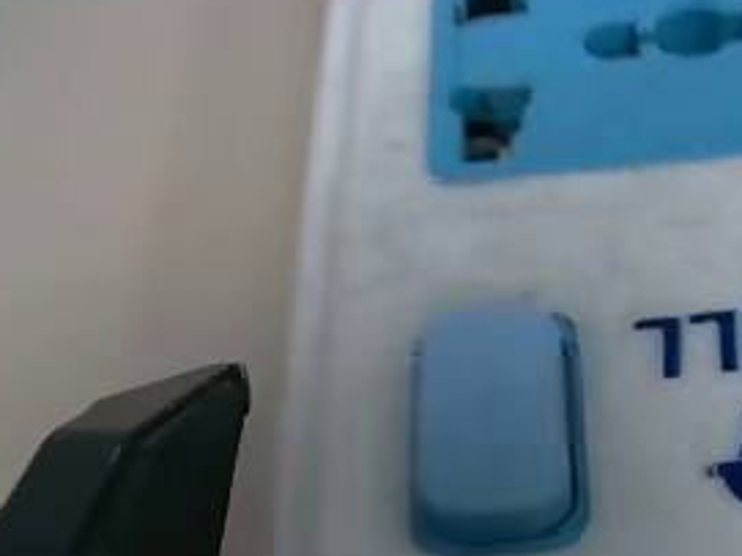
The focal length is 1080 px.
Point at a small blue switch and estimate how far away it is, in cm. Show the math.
Position in the image: (496, 447)
Edge pixels: (499, 305), (499, 554)
Apparent size = 554 − 305 = 249 px
Physical size ≈ 1.9 cm
Distance = focal length × physical size / apparent size = 1080 × 1.9 / 249 = 8.2 cm
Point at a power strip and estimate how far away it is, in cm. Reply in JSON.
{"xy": [666, 483], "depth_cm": 7.5}
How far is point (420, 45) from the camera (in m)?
0.10
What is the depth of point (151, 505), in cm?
7.8
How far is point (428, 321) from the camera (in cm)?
8.2
